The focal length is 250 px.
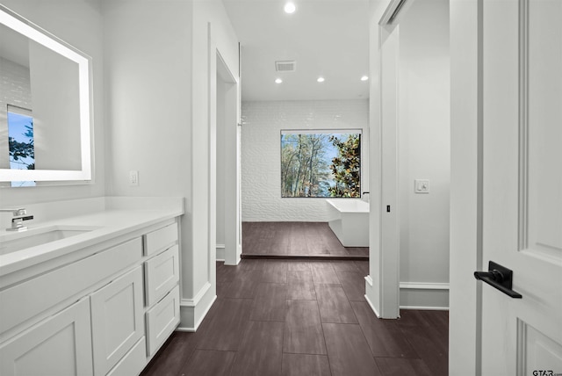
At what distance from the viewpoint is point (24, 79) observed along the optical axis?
1404 mm

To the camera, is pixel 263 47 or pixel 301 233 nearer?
pixel 263 47

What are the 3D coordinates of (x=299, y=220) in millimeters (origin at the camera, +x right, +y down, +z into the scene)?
(450, 802, 6371)

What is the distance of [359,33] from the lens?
11.0ft

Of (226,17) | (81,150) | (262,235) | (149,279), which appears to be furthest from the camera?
(262,235)

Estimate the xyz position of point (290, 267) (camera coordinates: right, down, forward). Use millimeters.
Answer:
(119, 1028, 3295)

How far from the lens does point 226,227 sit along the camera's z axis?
3375mm

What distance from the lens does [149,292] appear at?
151 centimetres

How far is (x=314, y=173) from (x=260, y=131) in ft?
5.77

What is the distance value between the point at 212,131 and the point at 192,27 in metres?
0.81

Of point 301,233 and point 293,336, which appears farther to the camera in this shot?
point 301,233

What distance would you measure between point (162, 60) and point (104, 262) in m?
1.49

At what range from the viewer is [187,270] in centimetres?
193

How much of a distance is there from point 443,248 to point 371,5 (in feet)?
7.35

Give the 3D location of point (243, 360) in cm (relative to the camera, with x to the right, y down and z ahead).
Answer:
(-23, 108, 159)

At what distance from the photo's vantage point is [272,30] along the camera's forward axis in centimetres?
321

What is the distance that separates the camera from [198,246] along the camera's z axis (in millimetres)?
2037

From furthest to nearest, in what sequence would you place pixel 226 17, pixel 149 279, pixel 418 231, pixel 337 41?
pixel 337 41, pixel 226 17, pixel 418 231, pixel 149 279

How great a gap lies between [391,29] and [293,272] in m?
2.64

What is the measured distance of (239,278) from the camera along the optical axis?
294 cm

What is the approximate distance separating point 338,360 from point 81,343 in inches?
54.4

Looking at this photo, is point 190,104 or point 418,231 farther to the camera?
point 418,231

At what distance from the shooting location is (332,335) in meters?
1.86
